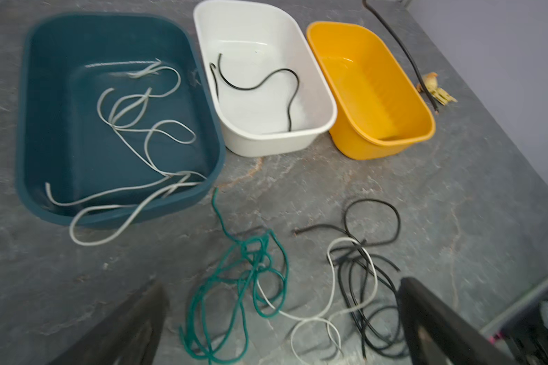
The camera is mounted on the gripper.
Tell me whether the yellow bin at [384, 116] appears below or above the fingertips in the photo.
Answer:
Above.
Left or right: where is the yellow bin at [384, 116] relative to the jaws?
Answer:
Right.
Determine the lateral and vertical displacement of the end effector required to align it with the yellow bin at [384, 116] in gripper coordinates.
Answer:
0.206 m to the right, 0.038 m down.
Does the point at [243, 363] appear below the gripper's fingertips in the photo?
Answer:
Yes.
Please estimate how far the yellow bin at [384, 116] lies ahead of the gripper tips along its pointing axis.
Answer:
0.362 m.
